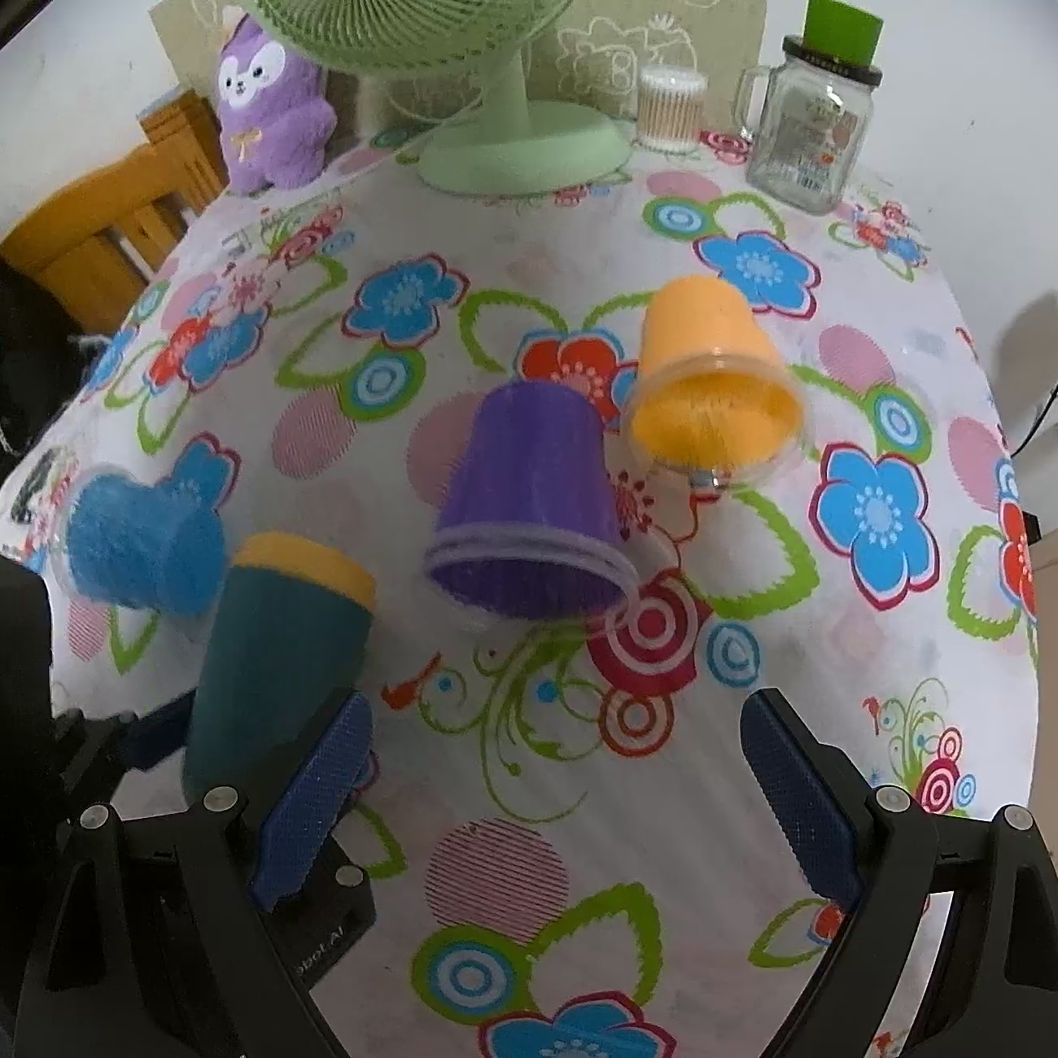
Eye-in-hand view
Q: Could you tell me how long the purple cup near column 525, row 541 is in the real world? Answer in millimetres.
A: Roughly 89 mm.
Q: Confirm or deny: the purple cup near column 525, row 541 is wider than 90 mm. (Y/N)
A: N
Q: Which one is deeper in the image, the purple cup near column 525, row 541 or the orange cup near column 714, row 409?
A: The orange cup, it's more distant.
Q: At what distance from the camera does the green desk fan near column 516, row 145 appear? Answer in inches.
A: 11.4 in.
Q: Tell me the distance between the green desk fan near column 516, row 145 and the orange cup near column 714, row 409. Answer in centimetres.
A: Around 28.0 cm, point to point.
